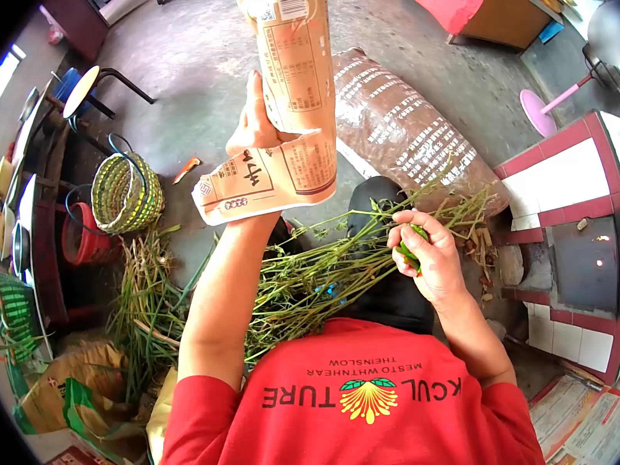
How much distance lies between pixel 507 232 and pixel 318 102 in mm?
960

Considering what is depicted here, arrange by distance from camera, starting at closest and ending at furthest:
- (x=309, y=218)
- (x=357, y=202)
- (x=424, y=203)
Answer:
1. (x=357, y=202)
2. (x=424, y=203)
3. (x=309, y=218)

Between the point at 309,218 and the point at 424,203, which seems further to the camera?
the point at 309,218

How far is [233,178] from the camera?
0.738ft

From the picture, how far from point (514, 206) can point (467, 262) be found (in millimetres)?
311

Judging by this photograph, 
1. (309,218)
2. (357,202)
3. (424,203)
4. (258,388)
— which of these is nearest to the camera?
(258,388)

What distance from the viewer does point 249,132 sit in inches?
7.98

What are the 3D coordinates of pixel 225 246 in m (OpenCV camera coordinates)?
(-0.094, 0.015, 0.253)

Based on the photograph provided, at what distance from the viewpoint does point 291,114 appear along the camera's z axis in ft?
0.545

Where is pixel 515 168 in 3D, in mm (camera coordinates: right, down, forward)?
(721, -235, 590)

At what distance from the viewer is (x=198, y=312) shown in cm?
23.8

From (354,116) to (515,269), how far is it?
88.5cm

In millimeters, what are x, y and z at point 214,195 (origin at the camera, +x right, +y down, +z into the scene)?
(-100, -39, 232)

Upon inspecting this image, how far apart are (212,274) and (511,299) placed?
43.38 inches

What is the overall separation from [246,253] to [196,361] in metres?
0.136

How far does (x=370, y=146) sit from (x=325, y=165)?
20.08 inches

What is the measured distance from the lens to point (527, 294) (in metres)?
0.628

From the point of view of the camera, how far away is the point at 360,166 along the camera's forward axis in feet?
2.390

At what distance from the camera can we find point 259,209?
245 millimetres

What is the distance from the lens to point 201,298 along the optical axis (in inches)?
9.57

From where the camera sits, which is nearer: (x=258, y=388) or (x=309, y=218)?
(x=258, y=388)

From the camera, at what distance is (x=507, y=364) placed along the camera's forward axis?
22.7 cm
